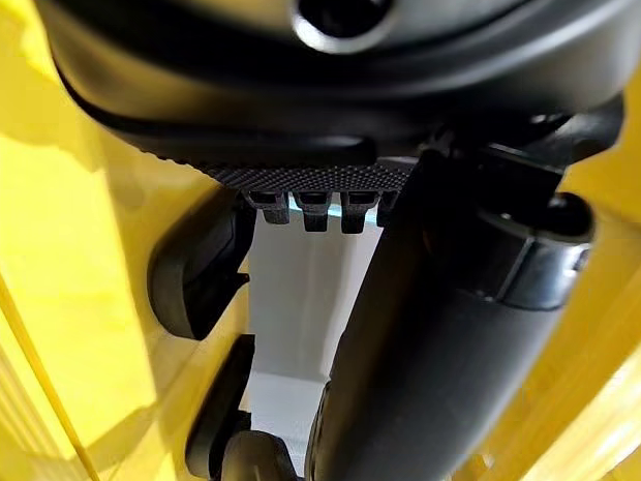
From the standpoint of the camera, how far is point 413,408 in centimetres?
6.2

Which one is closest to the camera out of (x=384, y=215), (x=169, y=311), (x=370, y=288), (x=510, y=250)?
(x=510, y=250)

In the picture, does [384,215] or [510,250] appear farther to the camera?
[384,215]

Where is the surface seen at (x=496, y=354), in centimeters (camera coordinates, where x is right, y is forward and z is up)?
(3.2, 5.4, -2.0)

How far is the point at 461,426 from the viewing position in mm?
61

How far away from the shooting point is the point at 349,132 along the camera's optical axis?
6.0cm

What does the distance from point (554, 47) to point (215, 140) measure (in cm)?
5.8

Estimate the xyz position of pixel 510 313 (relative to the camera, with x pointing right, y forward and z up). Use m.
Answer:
(0.032, 0.051, -0.012)

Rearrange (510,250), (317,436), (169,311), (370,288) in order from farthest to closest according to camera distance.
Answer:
(169,311) > (317,436) > (370,288) > (510,250)

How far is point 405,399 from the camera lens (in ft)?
0.201

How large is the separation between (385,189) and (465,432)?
63 millimetres

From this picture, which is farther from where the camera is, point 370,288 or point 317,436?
point 317,436

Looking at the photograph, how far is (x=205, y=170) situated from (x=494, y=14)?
6.7 cm

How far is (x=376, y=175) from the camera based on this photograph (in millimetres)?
82

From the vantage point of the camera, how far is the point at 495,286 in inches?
1.92

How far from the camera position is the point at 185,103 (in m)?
0.057

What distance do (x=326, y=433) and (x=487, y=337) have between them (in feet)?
0.168

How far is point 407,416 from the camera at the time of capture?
6.3cm

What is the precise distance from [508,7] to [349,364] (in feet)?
0.222

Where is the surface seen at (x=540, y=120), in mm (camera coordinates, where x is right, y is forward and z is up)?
(36, 50, 20)

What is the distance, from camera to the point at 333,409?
77 millimetres

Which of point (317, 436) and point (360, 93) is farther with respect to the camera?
point (317, 436)
